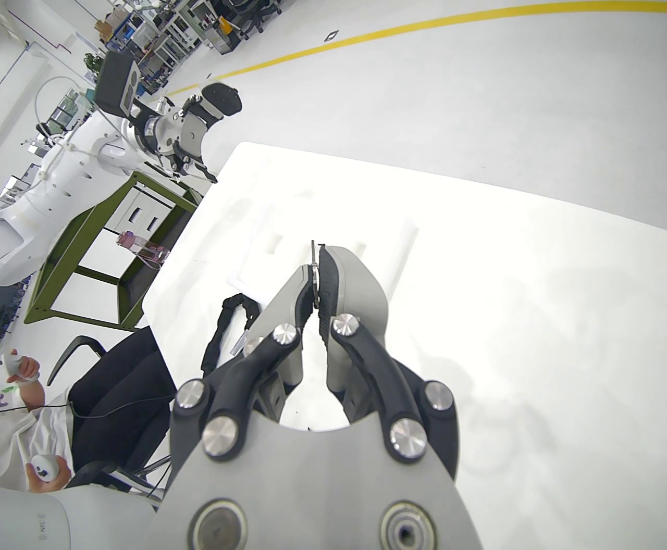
camera-to-spot at pixel 507,99 minus camera-to-spot at pixel 578,300? around 76.8cm
In the actual world, the spot at pixel 578,300 is how far from the spot at pixel 506,211? around 12.5cm
Give me the range from the camera to the spot at pixel 497,272. around 28.2cm
Along the viewing direction, how far away is the spot at pixel 479,378? around 25.9cm
